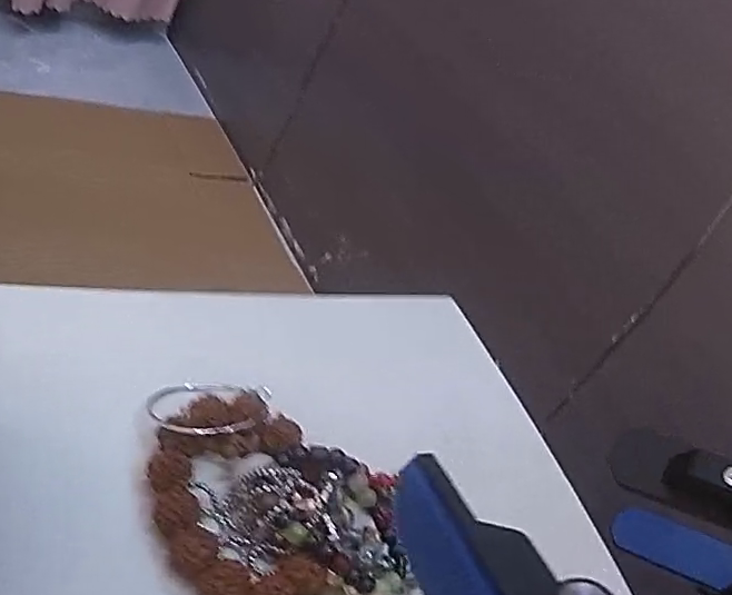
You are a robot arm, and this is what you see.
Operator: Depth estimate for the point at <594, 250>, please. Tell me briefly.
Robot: The camera sees the point at <594, 250> at a depth of 78.0cm.
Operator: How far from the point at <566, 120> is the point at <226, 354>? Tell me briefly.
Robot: Measured point to point, the point at <226, 354> and the point at <566, 120> are 62.3cm apart.
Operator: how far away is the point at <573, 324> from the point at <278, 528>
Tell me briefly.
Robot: Straight-line distance, the point at <278, 528> to the point at <573, 324>: 61.4cm.
